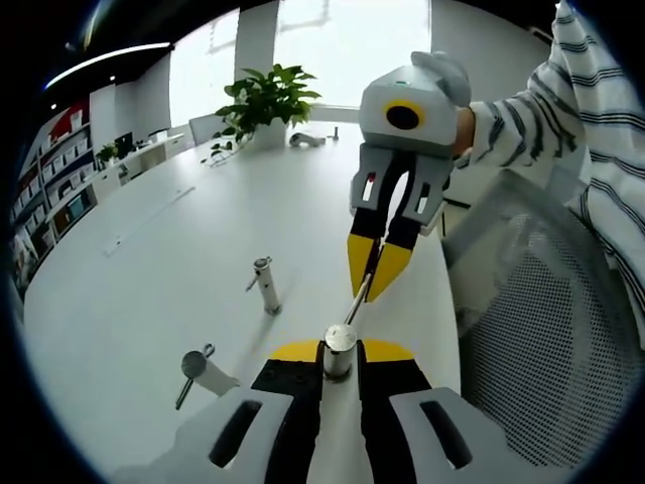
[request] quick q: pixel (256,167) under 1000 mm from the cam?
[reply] yes
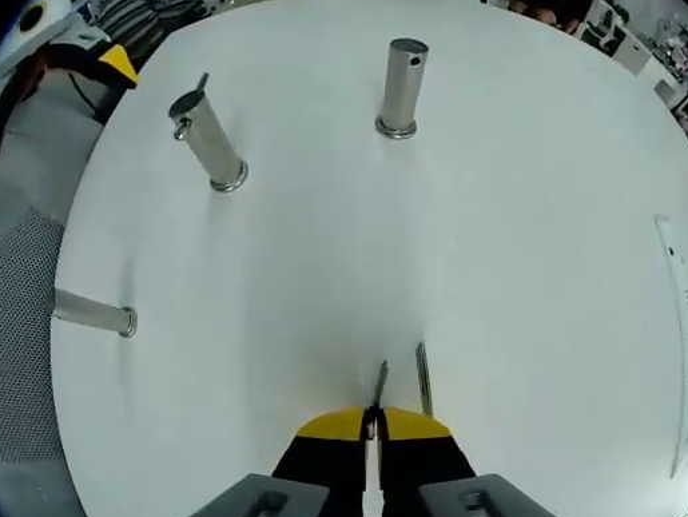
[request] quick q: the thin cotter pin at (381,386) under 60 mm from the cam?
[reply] no
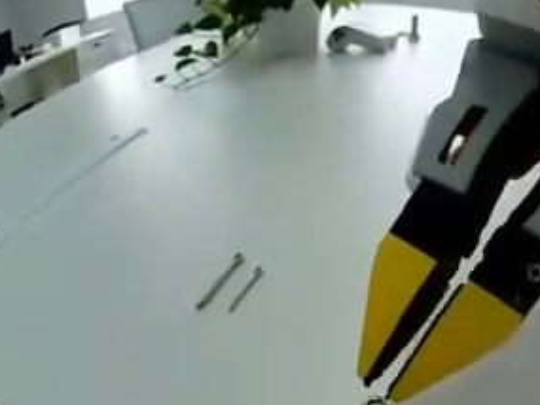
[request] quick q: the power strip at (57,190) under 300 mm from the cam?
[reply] no
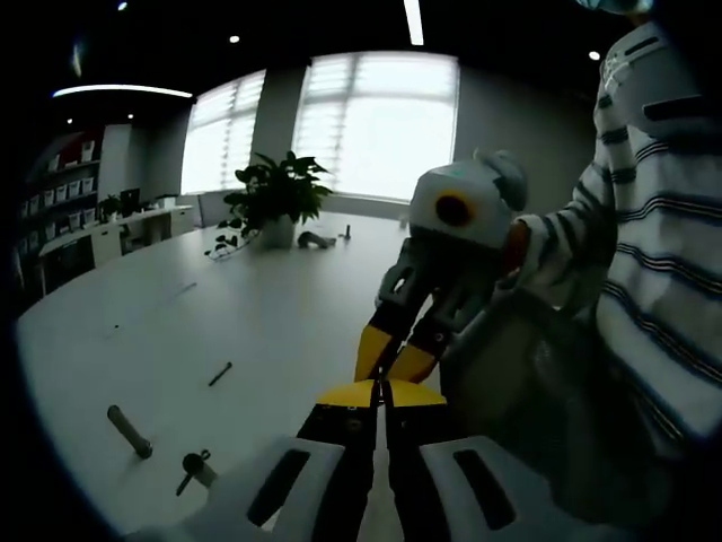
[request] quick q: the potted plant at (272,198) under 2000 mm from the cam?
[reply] yes
